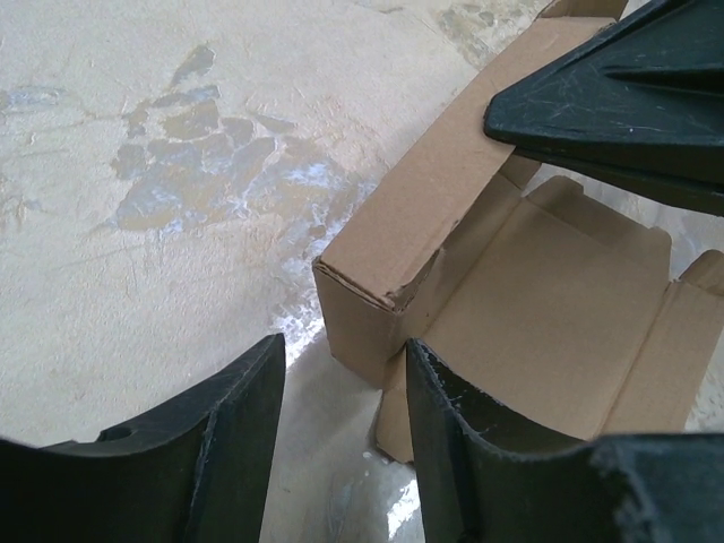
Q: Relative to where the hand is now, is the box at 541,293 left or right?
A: right
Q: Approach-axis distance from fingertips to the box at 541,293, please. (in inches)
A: 2.0
